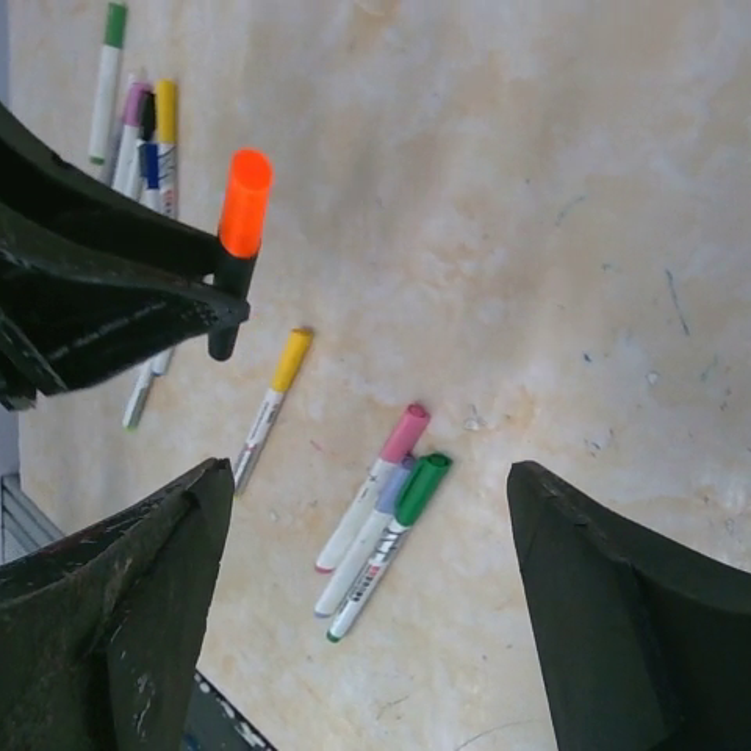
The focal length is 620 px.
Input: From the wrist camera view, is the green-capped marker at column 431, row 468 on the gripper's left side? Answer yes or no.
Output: no
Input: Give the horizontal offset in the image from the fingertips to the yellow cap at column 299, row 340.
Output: left 1.8 inches
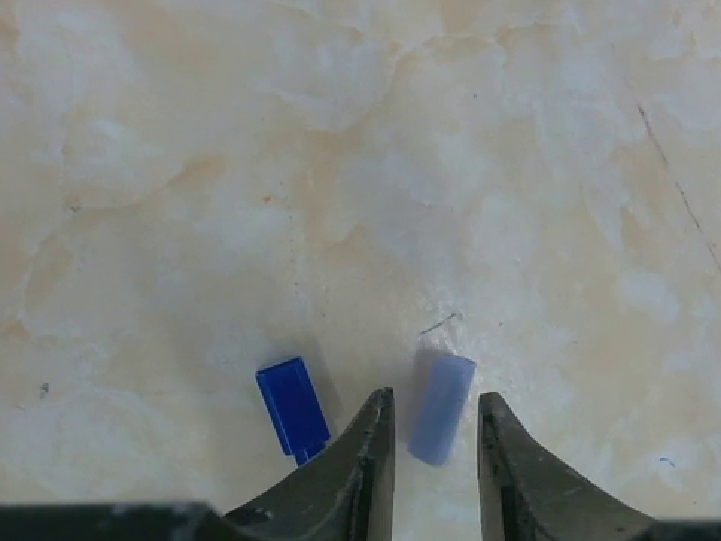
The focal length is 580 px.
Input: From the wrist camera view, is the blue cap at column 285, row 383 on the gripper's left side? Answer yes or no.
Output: yes
